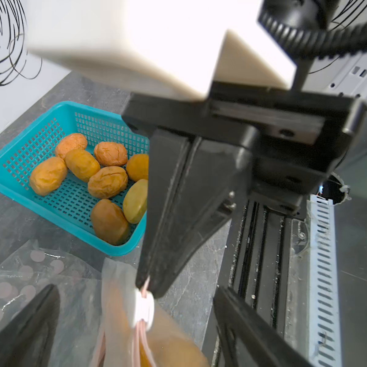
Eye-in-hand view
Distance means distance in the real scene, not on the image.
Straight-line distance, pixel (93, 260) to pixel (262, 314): 29.1 centimetres.
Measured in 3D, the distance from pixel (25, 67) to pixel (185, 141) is 76.6 centimetres.
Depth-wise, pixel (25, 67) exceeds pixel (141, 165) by 14.2 centimetres.
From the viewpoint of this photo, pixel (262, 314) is 35.3 centimetres away.
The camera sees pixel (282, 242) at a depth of 42.6 centimetres.
